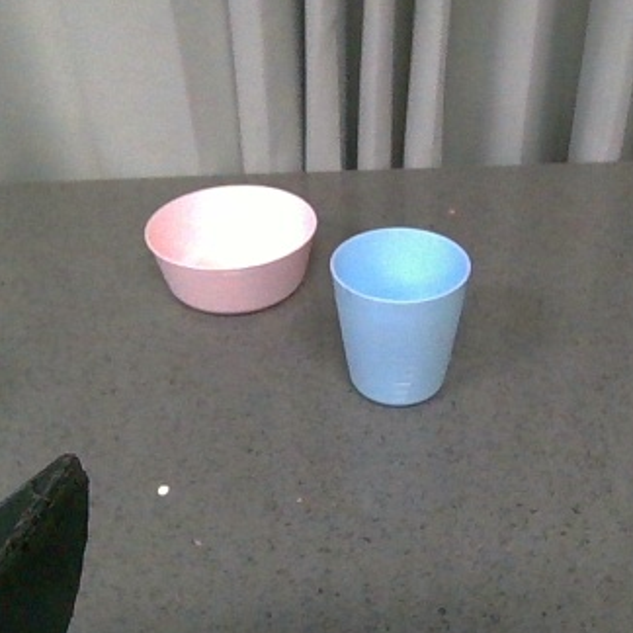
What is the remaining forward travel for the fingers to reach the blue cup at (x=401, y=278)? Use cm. Still 33.4 centimeters.
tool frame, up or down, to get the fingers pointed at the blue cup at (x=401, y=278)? Shift down.
